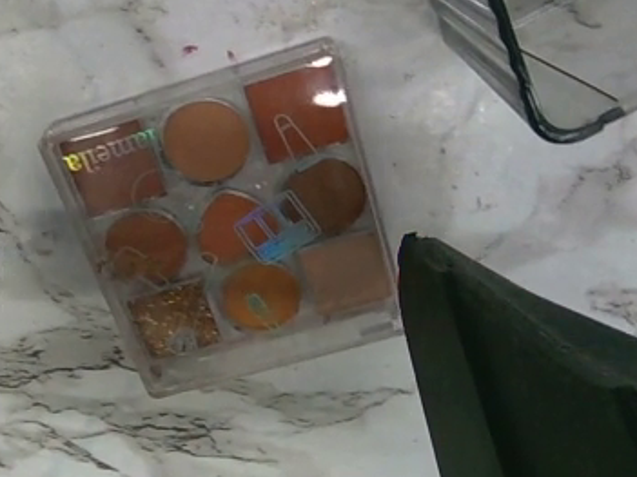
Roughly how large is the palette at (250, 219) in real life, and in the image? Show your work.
True span ≈ 6.7 cm
Endpoints: (94, 266), (371, 183)
Apparent span = √((371 − 94)² + (266 − 183)²) = 289 px
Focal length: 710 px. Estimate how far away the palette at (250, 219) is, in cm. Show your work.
Depth = focal length × true span ÷ apparent span = 710 × 6.7 ÷ 289 = 16.5 cm
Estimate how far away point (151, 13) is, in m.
0.15
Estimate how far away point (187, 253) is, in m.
0.16
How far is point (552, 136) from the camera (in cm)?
10.6
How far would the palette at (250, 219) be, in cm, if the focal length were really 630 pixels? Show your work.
Depth = focal length × true span ÷ apparent span = 630 × 6.7 ÷ 289 = 14.6 cm
